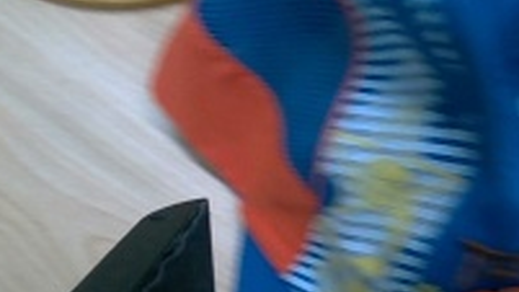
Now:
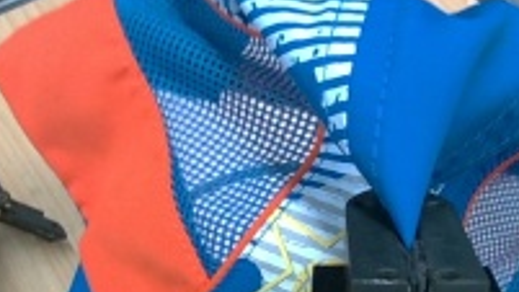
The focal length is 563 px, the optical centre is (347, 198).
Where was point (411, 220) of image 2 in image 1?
moved
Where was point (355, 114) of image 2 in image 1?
moved
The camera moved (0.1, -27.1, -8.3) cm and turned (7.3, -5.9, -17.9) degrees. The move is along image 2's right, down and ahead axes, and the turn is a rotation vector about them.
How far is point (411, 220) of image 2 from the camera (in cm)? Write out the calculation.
In image 1: it moved, so can't triangulate
Depth: about 9.3 cm
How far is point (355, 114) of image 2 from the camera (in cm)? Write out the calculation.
In image 1: it moved, so can't triangulate
Depth: about 9.4 cm
